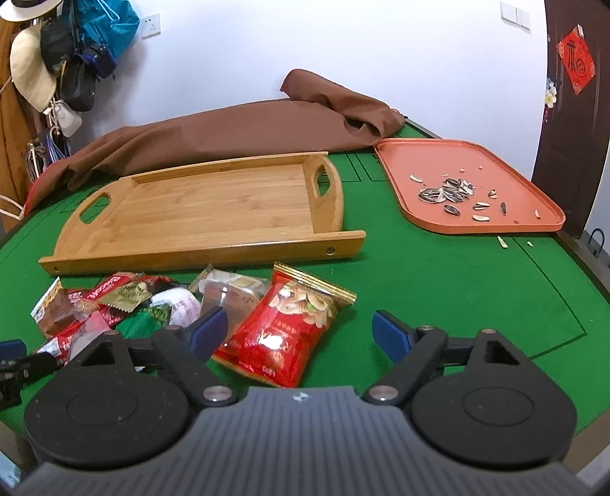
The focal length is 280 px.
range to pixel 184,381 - 0.06 m
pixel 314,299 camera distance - 0.18 m
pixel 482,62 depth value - 0.79 m
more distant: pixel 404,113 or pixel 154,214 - pixel 404,113
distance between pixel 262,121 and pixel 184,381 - 0.57 m
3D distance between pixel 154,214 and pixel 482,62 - 1.23 m
